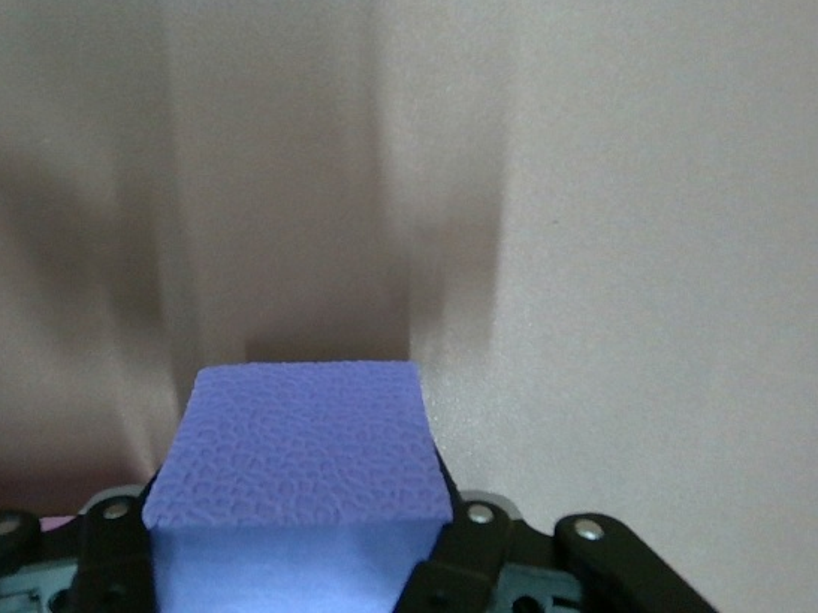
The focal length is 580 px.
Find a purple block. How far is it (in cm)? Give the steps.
Position in the image: (299, 497)
Endpoints: (153, 487), (444, 487)
Size in the image = 444 - 153 = 291 px
Actual size ≈ 5.6 cm
Distance from the camera = focal length × actual size / size in the image = 580 × 5.6 / 291 = 11.2 cm
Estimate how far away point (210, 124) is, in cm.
14.6
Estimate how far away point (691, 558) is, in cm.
18.3
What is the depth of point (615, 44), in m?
0.139
